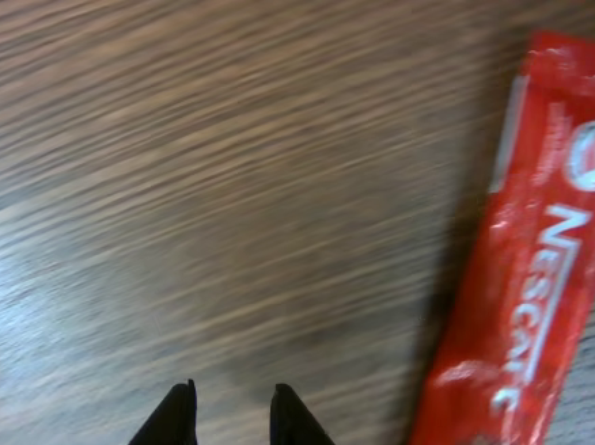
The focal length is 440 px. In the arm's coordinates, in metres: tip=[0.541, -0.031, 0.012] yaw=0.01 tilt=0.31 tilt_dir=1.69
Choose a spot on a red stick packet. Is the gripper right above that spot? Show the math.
Red stick packet: pixel (592, 88)
Spot straight below the gripper: (236, 362)
Gap right in the image ≈ 0.080 m
Gap up in the image ≈ 0.069 m
Image right, in the arm's axes = (cos(yaw), sin(yaw)) = (cos(0.01), sin(0.01)) = (1.000, 0.010)
Image up, in the arm's axes = (-sin(yaw), cos(yaw)) = (-0.010, 1.000)
Move = gap right · image right + gap up · image up = 0.080 · (1.000, 0.010) + 0.069 · (-0.010, 1.000) = (0.079, 0.070) m
Goal = tip + move = (0.541, -0.031) + (0.079, 0.070) = (0.620, 0.039) m
Length of the move = √(0.079² + 0.070²) = 0.106 m
Lined up (within 0.02 m)? 0.106 ≥ 0.02, so no
